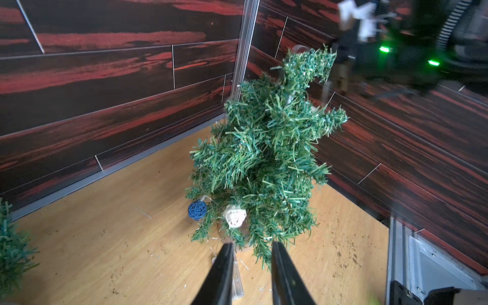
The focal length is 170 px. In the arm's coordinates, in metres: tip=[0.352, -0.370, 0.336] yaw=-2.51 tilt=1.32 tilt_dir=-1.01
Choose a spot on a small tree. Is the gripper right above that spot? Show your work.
Small tree: at (267, 158)
Going straight down, the gripper lands: below the picture
Offset right in the picture ≈ 0.036 m
Offset up in the picture ≈ 0.131 m
Picture right, in the arm's axes = (cos(yaw), sin(yaw)) = (cos(-2.51), sin(-2.51)) = (-0.807, -0.590)
Picture up, in the arm's axes = (-sin(yaw), cos(yaw)) = (0.590, -0.807)
Move = offset right × picture right + offset up × picture up = 0.036 × (-0.807, -0.590) + 0.131 × (0.590, -0.807) = (0.048, -0.127) m
Target = tip + move = (0.352, -0.370) + (0.048, -0.127) = (0.400, -0.497) m
Distance to move = √(0.048² + (-0.127)²) = 0.136 m
Lined up (within 0.02 m)? 0.136 ≥ 0.02, so no
